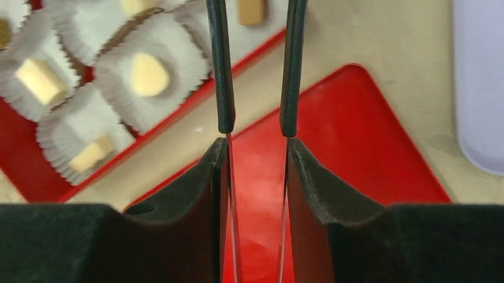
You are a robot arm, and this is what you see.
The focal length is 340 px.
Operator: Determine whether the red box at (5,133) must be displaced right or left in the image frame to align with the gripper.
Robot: Right
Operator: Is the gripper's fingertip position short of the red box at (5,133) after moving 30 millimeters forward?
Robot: Yes
